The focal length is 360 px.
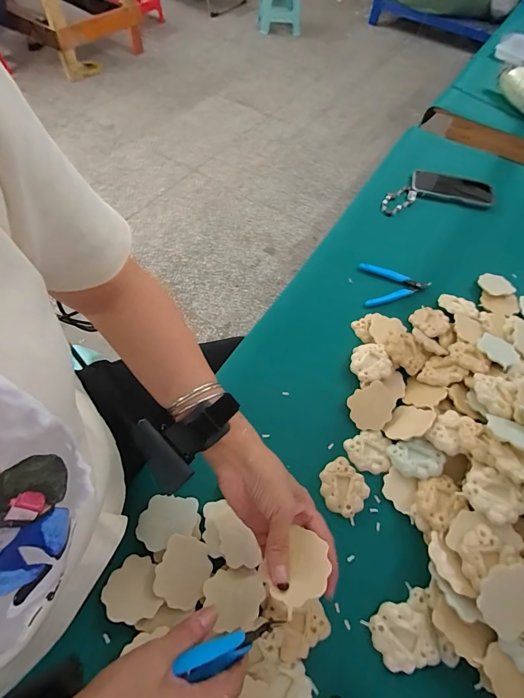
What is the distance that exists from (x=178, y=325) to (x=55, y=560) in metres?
0.198

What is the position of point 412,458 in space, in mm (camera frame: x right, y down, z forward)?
(189, 138, 447)

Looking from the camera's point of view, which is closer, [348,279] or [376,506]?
[376,506]

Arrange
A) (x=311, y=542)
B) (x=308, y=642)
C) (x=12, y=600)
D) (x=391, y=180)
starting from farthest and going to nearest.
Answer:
(x=391, y=180)
(x=308, y=642)
(x=311, y=542)
(x=12, y=600)

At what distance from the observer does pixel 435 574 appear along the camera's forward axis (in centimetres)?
37.4

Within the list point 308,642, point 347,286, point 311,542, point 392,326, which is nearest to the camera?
point 311,542

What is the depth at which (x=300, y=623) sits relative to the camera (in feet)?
1.166

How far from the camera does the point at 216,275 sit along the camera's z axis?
61.86 inches

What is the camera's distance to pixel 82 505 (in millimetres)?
254

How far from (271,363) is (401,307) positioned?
0.796 feet

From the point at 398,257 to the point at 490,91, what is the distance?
786 millimetres

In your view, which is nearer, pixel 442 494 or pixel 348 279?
pixel 442 494

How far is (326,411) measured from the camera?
0.496 m

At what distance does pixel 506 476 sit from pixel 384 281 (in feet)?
1.167

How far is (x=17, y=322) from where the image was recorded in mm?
169

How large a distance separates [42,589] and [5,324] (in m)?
0.169

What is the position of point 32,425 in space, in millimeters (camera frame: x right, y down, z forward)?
(-112, 38, 174)

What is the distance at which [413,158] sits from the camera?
81.8cm

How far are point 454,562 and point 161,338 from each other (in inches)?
15.02

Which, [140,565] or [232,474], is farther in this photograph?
[140,565]

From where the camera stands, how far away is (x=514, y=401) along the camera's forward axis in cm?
44.6

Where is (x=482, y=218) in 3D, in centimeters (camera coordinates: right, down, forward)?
(45.3, -26.8, 73.0)

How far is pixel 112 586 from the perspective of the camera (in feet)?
1.203
